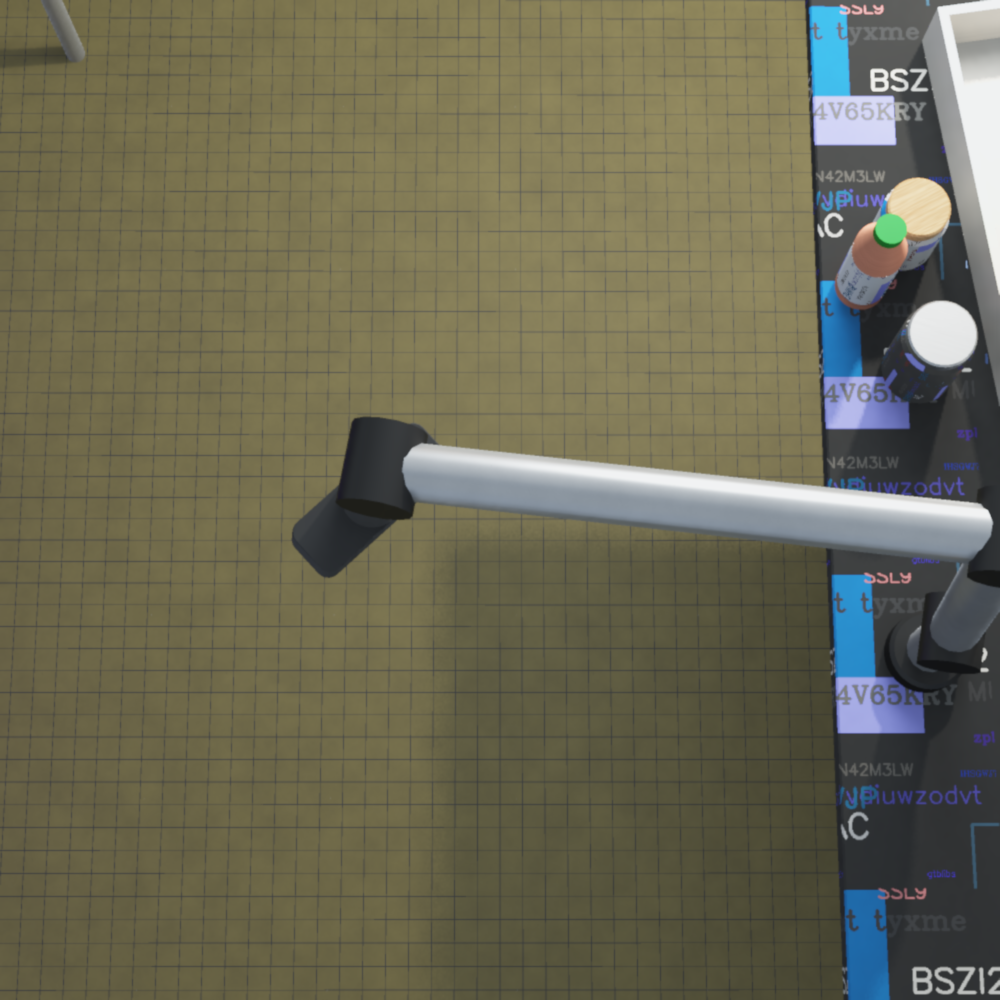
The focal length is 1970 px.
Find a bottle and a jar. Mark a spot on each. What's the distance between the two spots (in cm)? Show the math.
Bottle: at (872, 262), depth ≈ 189.6 cm
Jar: at (929, 351), depth ≈ 187.5 cm
Difference in the image plane ≈ 10.1 cm
Depth difference = 189.6 - 187.5 = 2.1 cm
Distance = √(difference in the image plane² + depth difference²) = √(10.1² + 2.1²) = 10.3 cm
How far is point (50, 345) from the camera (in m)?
2.91
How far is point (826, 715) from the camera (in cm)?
278.9
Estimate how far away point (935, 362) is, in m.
1.87
